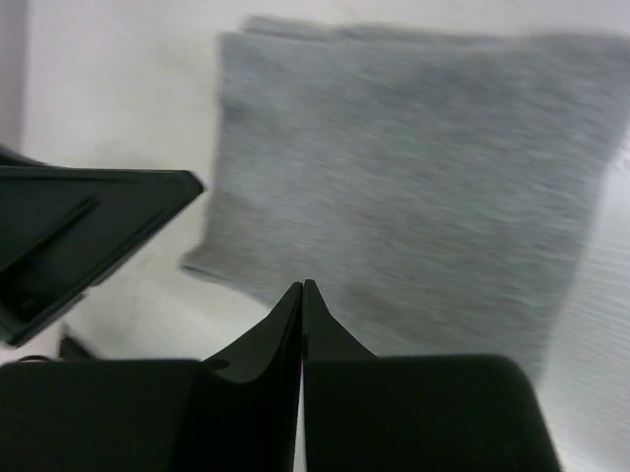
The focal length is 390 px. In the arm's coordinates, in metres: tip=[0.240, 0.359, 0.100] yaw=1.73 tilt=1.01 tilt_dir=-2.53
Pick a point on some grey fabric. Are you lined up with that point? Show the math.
Grey fabric: at (418, 176)
Where the gripper would land if lowered vertically: (390, 272)
Gap right in the image ≈ 0.018 m
Gap up in the image ≈ 0.051 m
Image right, in the arm's axes = (cos(yaw), sin(yaw)) = (cos(1.73), sin(1.73)) = (-0.159, 0.987)
Image up, in the arm's axes = (-sin(yaw), cos(yaw)) = (-0.987, -0.159)
Move = gap right × image right + gap up × image up = 0.018 × (-0.159, 0.987) + 0.051 × (-0.987, -0.159) = (-0.053, 0.010) m
New position = tip + move = (0.240, 0.359) + (-0.053, 0.010) = (0.187, 0.369) m
Distance to move = √((-0.053)² + 0.010²) = 0.054 m
Lined up (within 0.02 m)? 0.054 ≥ 0.02, so no
